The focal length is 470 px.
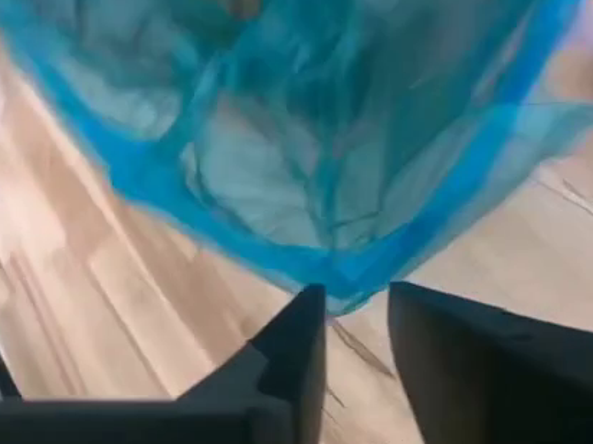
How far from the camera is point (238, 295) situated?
1.321ft

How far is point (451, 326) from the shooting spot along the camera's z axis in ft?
0.237

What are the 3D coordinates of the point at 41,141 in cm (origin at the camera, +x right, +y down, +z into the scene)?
(-28.2, -8.9, 52.1)

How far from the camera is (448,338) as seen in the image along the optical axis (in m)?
0.073

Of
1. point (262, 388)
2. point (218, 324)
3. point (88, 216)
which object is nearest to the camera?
point (262, 388)

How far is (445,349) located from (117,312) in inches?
16.68

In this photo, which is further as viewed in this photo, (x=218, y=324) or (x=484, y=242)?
(x=218, y=324)

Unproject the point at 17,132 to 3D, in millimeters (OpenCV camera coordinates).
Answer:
(-317, -102, 537)

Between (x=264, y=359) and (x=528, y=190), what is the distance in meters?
0.318

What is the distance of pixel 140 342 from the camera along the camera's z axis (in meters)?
0.431

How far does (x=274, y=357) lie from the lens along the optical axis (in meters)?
0.066

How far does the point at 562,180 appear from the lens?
323 millimetres

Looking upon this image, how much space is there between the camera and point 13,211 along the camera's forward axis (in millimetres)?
519

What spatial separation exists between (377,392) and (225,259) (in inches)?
6.65

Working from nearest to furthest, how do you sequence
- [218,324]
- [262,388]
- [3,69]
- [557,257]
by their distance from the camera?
[262,388], [557,257], [218,324], [3,69]

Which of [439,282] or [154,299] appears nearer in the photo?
[439,282]

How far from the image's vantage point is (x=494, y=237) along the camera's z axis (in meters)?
0.333

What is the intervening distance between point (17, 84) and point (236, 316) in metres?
0.397

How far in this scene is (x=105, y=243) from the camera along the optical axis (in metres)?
0.465

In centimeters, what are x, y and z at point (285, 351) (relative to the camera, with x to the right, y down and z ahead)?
(-0.2, 1.9, 6.8)

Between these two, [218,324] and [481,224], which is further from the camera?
[218,324]

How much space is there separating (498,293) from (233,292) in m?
0.213
